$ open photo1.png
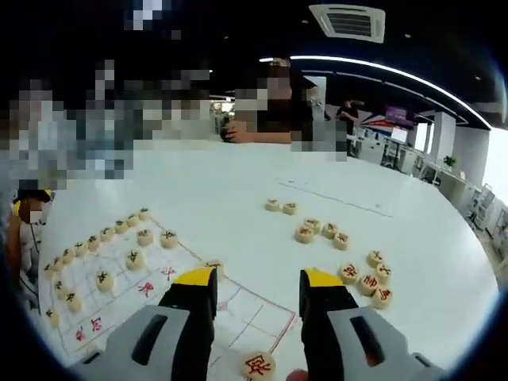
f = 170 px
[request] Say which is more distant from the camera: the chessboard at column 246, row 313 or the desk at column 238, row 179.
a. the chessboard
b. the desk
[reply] b
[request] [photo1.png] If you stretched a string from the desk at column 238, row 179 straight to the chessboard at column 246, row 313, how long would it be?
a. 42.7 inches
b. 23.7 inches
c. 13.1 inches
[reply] c
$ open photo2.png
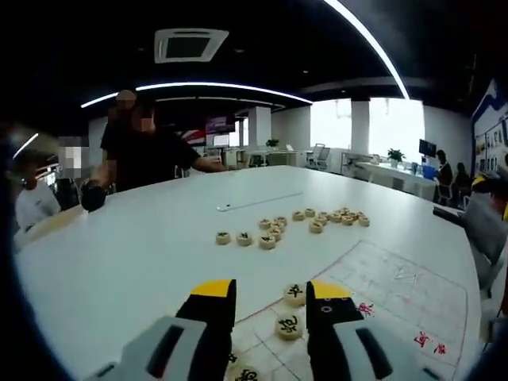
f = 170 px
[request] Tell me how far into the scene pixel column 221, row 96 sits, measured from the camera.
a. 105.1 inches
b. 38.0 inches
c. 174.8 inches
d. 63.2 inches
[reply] c
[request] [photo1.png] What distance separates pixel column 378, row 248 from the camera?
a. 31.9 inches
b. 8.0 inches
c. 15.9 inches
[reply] b
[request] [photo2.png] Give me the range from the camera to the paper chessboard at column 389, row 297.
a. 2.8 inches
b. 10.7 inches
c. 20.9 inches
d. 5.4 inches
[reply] d
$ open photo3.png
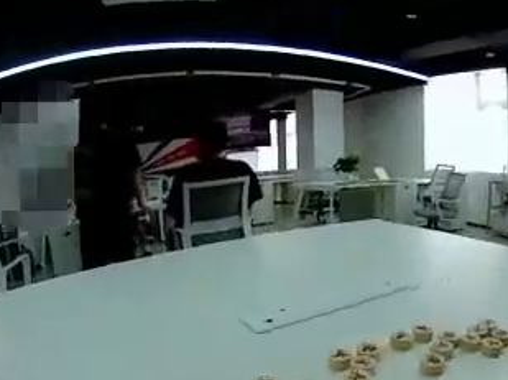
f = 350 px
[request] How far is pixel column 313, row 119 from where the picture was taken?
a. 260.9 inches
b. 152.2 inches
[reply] a
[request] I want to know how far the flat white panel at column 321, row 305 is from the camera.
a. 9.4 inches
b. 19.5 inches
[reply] b
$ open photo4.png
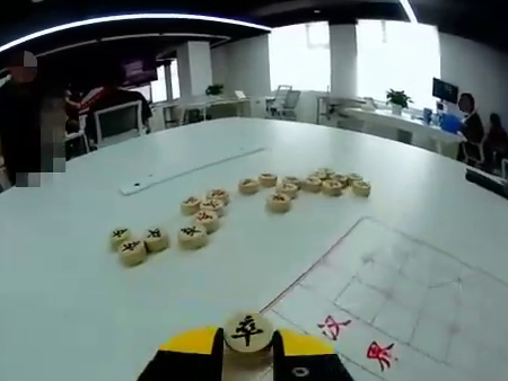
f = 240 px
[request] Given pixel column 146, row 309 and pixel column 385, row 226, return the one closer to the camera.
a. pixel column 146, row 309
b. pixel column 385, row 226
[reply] a
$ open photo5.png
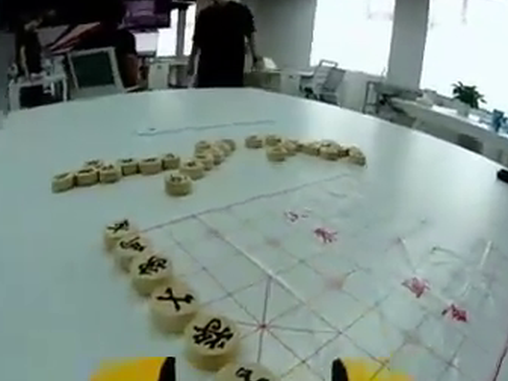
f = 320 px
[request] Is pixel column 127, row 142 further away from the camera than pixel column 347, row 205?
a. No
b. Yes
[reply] b
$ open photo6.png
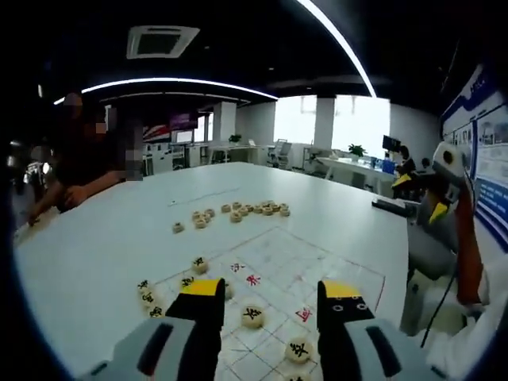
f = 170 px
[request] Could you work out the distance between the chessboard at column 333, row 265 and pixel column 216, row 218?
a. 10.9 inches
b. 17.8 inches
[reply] a
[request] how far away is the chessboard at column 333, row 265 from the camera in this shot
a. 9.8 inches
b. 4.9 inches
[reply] a
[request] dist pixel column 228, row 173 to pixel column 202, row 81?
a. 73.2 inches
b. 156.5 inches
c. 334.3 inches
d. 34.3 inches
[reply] b
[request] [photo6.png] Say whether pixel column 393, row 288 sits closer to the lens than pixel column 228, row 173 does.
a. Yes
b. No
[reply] a
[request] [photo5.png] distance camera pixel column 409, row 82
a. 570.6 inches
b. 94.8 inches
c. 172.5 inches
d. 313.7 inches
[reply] c
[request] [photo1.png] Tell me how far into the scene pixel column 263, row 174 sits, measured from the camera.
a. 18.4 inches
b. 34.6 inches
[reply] a
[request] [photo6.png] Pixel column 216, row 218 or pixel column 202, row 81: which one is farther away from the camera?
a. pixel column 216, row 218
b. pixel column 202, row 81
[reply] b
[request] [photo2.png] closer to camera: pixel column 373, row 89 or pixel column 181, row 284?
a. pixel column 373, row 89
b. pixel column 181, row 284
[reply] b
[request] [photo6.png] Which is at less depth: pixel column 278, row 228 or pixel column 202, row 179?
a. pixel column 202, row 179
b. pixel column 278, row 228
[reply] b
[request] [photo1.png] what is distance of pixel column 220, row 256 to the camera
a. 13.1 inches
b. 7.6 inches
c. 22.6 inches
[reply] b
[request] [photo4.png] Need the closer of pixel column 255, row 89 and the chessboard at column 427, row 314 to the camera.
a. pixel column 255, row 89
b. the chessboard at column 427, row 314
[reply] b
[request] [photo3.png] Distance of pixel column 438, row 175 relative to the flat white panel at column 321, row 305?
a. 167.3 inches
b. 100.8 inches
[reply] a
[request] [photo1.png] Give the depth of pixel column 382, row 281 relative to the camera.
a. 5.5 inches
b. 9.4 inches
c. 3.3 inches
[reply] a
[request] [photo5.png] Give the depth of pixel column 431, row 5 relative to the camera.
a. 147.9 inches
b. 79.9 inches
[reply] a
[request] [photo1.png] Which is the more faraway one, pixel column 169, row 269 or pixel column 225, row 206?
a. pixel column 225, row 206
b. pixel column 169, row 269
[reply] a
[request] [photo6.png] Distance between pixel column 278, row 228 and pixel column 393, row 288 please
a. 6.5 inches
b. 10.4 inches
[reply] b
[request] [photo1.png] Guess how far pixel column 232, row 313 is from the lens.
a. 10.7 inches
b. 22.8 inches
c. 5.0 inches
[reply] c
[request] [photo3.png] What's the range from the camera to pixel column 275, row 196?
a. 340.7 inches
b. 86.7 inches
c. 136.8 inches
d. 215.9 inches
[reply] d
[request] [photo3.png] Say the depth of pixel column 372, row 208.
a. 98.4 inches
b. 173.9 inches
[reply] b
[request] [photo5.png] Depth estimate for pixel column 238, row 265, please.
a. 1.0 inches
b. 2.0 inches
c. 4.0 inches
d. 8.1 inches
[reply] d
